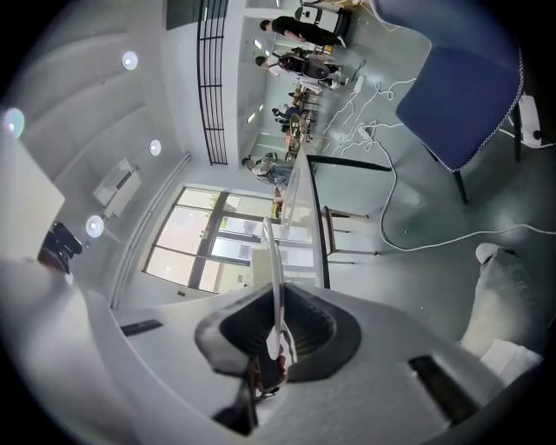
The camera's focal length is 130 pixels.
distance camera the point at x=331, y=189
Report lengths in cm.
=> 191.8 cm
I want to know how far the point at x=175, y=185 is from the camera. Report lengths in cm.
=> 434.9 cm
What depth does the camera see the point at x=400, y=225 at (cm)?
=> 72.5 cm
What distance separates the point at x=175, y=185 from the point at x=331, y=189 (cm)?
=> 561.0 cm
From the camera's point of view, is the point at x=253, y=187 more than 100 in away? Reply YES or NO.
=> YES
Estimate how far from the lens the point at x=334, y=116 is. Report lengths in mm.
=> 1996 mm
